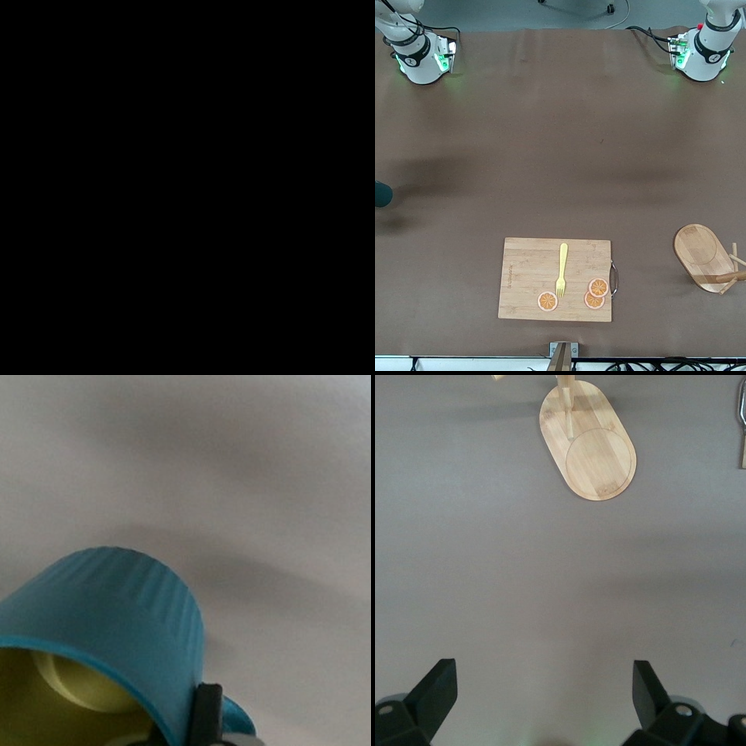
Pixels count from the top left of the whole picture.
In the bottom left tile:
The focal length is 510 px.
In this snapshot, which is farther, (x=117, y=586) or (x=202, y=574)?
(x=202, y=574)

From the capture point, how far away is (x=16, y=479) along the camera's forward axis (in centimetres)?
26.6

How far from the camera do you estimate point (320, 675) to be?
0.268m

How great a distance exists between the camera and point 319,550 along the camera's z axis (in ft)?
0.805

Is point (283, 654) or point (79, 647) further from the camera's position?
point (283, 654)

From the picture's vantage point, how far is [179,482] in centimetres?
24.9

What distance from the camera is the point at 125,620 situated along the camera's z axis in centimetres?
14.0

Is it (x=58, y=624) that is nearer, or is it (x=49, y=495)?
(x=58, y=624)

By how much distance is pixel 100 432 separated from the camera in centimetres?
24.8

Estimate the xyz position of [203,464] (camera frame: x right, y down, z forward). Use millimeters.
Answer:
(9, -46, 243)

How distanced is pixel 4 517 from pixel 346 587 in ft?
0.593

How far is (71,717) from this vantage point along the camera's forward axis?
0.678 ft

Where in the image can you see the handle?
(229, 714)

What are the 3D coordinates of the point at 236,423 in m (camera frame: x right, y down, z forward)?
(0.024, -0.064, 0.233)

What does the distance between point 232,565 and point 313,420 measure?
81mm

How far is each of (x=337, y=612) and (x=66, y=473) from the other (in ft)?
0.504

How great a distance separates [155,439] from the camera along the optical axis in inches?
9.61

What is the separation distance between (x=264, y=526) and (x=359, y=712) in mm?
114
